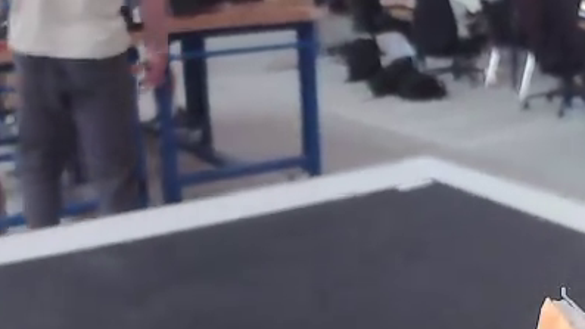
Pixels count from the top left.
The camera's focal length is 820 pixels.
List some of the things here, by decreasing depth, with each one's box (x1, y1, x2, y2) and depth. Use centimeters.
black bag: [345, 38, 382, 83], 674.4 cm
black bag: [368, 58, 446, 102], 633.5 cm
dark backpack: [398, 68, 448, 102], 618.9 cm

